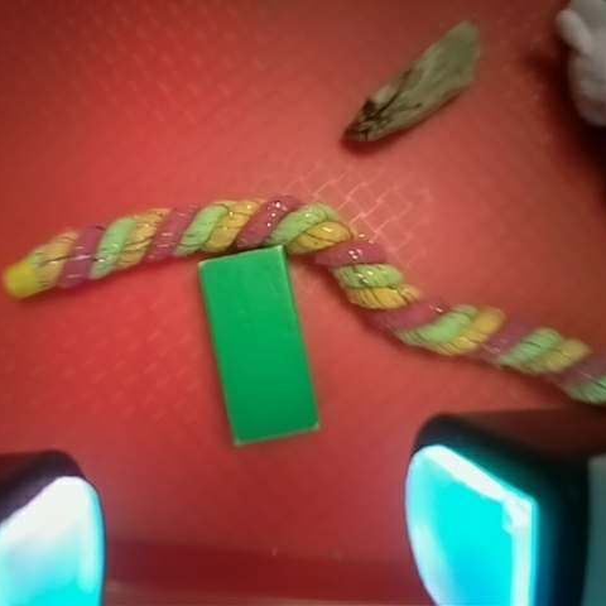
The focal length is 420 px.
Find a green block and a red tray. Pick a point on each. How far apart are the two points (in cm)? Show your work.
Green block: pixel (250, 306), depth: about 13.3 cm
Red tray: pixel (43, 116), depth: about 15.0 cm
Gap in the image plane: about 10.5 cm
Depth gap = 15.0 - 13.3 = 1.7 cm
Straight-line distance = sqrt(gap in the image plane^2 + depth gap^2) = sqrt(10.5^2 + 1.7^2) = 10.6 cm
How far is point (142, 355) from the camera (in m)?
0.146
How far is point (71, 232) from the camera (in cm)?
13.6
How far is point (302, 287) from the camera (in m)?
0.147
